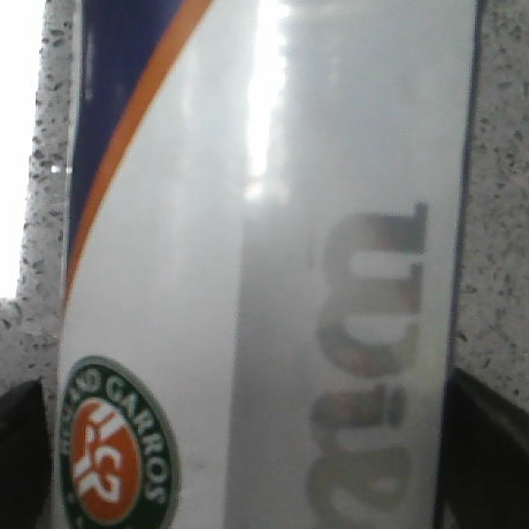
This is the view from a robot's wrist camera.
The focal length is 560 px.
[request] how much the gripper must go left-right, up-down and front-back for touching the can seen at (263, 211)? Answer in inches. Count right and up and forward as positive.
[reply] [0.1, 2.0, -1.1]
